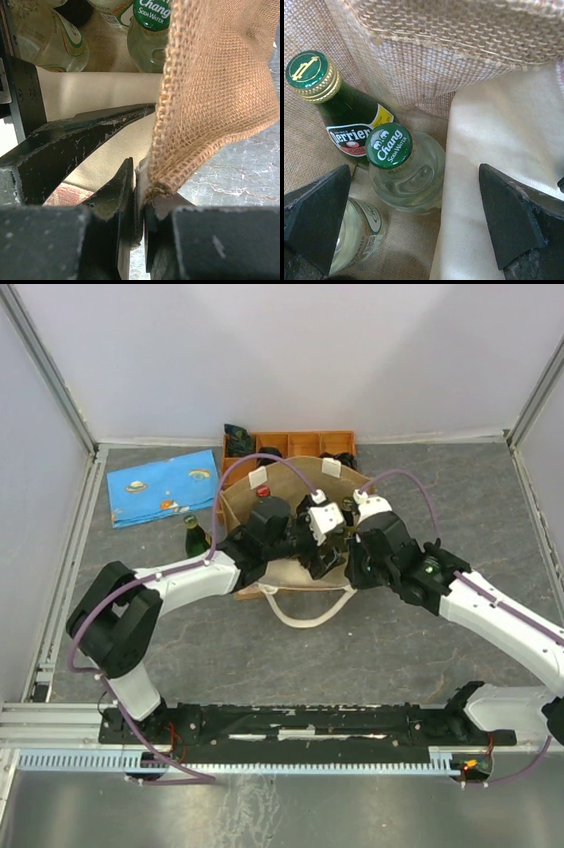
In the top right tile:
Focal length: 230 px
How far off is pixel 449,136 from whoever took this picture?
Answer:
16.4 cm
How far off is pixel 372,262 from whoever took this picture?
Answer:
25.4 cm
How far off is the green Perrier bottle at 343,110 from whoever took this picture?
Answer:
15.6 cm
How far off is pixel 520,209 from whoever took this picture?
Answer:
9.0 cm
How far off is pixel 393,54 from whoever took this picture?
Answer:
9.8 cm
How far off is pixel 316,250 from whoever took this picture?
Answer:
9.7 cm
